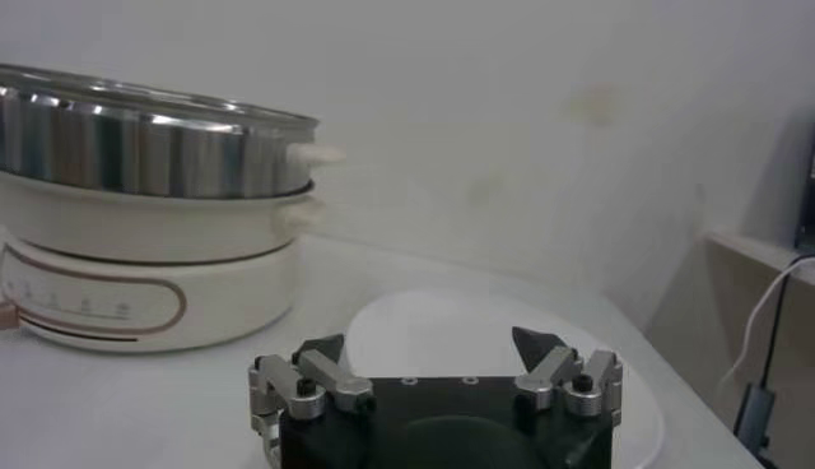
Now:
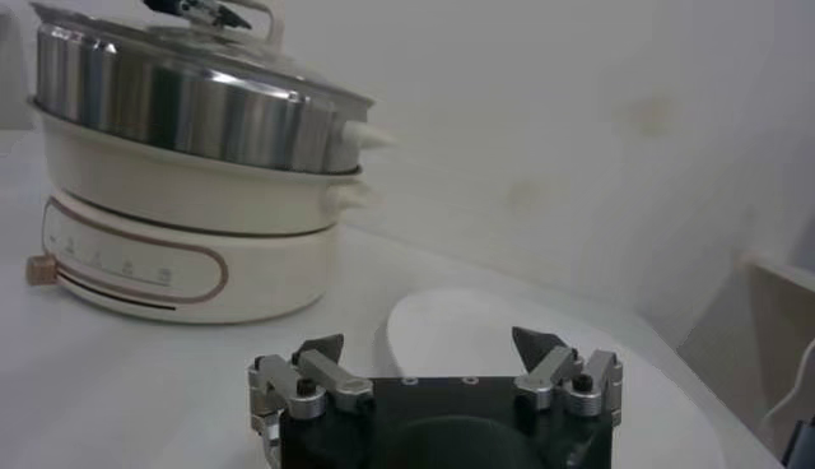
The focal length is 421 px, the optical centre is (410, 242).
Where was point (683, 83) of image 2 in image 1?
[624, 74]
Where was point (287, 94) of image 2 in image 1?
[229, 128]
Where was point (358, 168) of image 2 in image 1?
[310, 184]
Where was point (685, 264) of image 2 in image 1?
[644, 246]
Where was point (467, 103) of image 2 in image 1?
[422, 110]
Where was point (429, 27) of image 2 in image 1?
[378, 39]
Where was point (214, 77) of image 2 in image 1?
[154, 119]
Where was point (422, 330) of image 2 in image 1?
[385, 336]
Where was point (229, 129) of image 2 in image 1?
[173, 166]
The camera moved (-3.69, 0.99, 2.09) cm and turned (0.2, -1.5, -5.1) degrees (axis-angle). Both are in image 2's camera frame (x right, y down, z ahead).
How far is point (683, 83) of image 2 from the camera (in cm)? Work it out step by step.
In image 1: (624, 74)
Lens distortion: small
Without the rotation = (624, 74) rotated by (-0.2, 1.5, 5.1) degrees = (652, 94)
Disparity in x = 652 - 683 = -31 px
Pixels from centre = 652 - 410 = 242 px
Depth = (focal length × move right - pixels from centre × move ahead) / disparity = (421 × (-3.69) - 242 × 2.09) / (-31) = (-1553.49 - 505.78) / (-31) = -2059.27 / (-31) = 66.4 cm
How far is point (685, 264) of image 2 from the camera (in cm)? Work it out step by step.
In image 1: (644, 246)
Lens distortion: small
Without the rotation = (644, 246) rotated by (-0.2, 1.5, 5.1) degrees = (657, 269)
Disparity in x = 657 - 685 = -28 px
Pixels from centre = 657 - 410 = 247 px
Depth = (focal length × move right - pixels from centre × move ahead) / disparity = (421 × (-3.69) - 247 × 2.09) / (-28) = (-1553.49 - 516.23) / (-28) = -2069.72 / (-28) = 73.9 cm
